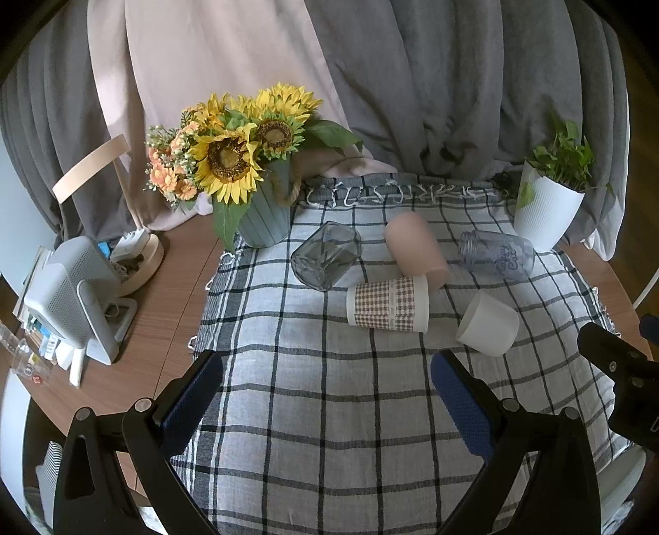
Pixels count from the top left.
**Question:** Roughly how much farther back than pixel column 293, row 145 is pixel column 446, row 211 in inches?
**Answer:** 7.8 inches

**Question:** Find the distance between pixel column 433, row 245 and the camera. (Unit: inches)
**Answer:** 12.8 inches

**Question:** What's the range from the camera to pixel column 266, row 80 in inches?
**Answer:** 13.8 inches

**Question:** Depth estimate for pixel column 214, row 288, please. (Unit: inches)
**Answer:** 15.4 inches

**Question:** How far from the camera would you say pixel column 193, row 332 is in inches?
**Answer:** 13.4 inches

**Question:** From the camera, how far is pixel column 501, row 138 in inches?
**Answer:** 16.3 inches

